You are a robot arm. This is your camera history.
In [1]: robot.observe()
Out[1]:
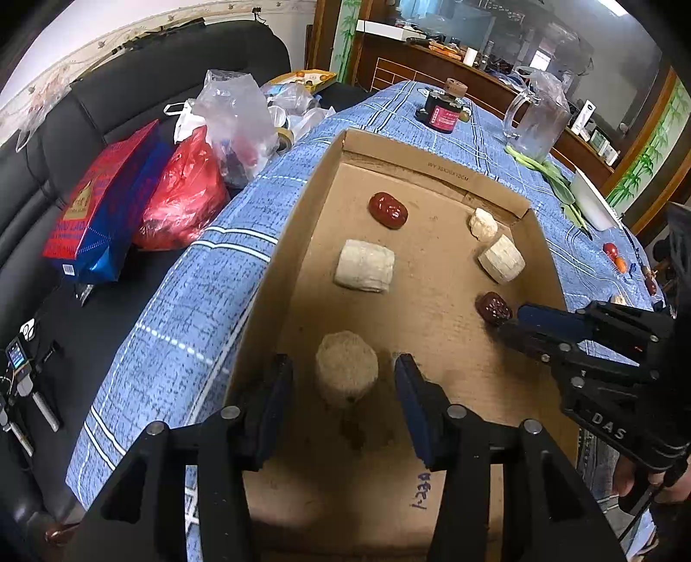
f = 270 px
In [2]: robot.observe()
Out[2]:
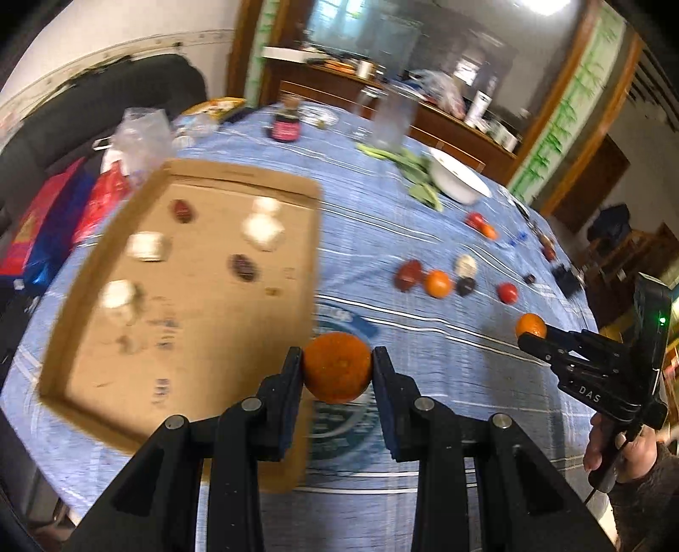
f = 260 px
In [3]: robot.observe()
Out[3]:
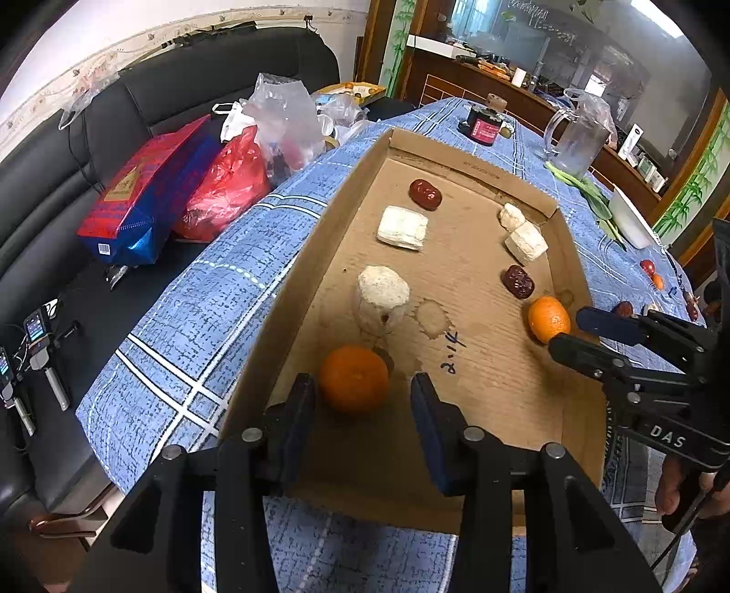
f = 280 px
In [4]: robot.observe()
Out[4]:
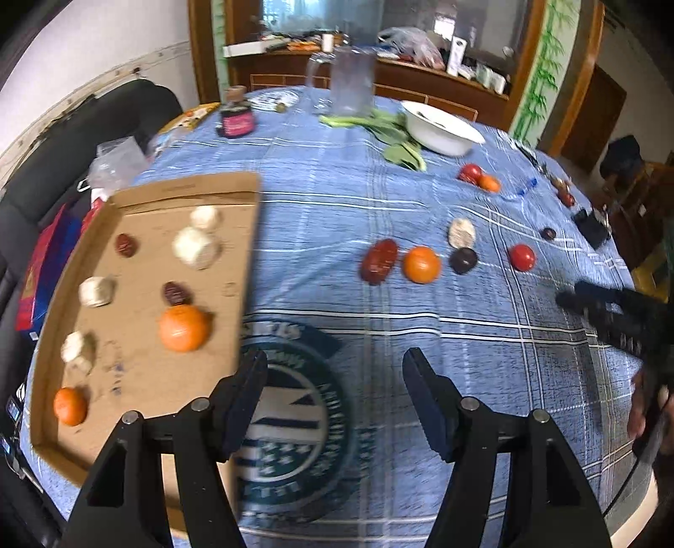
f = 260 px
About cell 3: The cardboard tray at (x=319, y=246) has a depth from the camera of 0.16 m.
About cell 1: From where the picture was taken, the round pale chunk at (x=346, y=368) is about 0.11 m away.
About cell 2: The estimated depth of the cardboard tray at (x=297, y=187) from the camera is 0.29 m.
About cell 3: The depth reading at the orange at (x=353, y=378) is 0.12 m.
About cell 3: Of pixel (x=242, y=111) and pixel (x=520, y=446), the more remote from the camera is pixel (x=242, y=111).
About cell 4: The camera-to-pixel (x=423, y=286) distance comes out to 0.22 m.
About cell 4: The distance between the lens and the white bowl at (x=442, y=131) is 0.31 m.
